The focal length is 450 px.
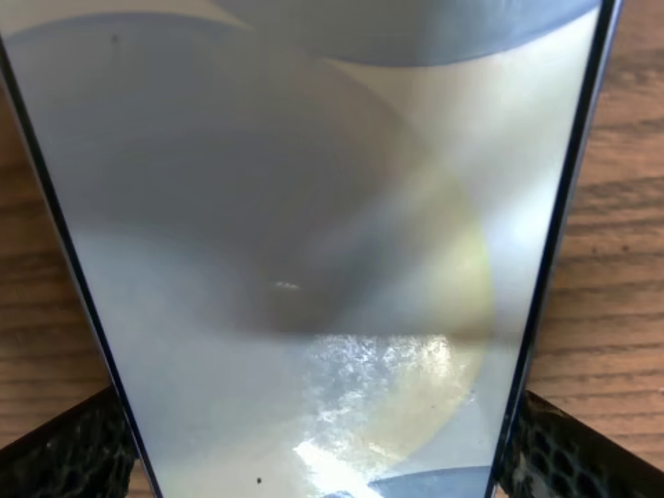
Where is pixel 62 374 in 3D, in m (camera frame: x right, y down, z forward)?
(-0.056, 0.026, 0.092)

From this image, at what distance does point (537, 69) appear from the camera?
0.054 meters

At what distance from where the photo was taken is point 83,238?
0.219ft

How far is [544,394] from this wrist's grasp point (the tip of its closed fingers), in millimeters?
48

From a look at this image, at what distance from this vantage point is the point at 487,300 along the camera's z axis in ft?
0.227

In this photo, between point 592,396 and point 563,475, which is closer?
point 563,475

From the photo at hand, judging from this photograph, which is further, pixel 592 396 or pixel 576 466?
pixel 592 396

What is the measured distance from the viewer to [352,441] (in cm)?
8.4

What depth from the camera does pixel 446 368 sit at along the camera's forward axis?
2.96 inches

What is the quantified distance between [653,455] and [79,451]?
123 millimetres

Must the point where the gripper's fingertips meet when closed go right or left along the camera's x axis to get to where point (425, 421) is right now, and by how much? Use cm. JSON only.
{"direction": "right", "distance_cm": 1.9}

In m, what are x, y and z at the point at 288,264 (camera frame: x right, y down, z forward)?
(-0.007, 0.002, 0.067)

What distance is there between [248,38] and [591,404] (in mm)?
99

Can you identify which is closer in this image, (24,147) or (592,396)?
(24,147)

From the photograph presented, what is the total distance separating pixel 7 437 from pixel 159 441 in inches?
1.75

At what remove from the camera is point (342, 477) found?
8.9cm

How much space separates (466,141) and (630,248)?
42 millimetres

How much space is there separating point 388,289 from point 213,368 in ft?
0.110

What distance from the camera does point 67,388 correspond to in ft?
0.309

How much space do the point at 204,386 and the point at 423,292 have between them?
42 millimetres

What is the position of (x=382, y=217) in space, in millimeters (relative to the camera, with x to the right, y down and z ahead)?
(7, -4, 63)

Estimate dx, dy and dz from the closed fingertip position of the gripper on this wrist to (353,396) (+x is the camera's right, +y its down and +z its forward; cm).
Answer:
(0.6, -0.8, -1.6)

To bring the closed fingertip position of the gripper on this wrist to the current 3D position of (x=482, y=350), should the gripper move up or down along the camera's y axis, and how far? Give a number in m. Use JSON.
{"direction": "up", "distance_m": 0.017}

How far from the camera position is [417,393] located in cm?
7.8

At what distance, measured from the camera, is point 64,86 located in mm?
57
